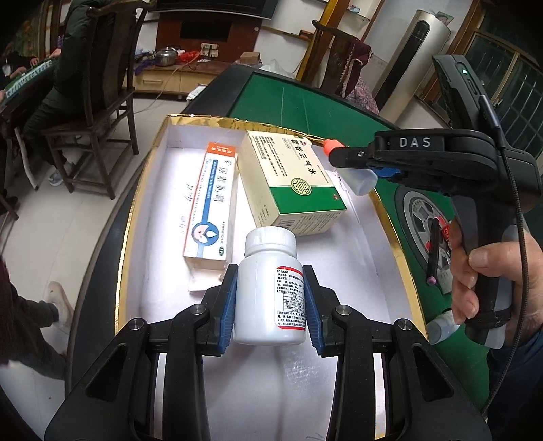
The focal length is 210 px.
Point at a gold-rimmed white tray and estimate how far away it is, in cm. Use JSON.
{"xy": [142, 203], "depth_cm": 13.3}
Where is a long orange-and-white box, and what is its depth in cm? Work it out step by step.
Position in the image: (212, 203)
Edges: (192, 204), (230, 208)
Size in the image = √((230 − 192)² + (208 − 204)²) = 38 px
Actual size ≈ 3.1 cm
Depth = focal length × actual size ÷ size in the image = 210 × 3.1 ÷ 38 = 17.1 cm
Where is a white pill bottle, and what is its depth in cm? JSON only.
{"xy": [270, 288], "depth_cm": 9.4}
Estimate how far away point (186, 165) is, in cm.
20.5
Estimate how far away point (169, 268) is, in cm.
14.7
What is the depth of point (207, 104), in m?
0.29
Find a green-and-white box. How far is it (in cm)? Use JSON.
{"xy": [291, 183], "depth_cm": 17.3}
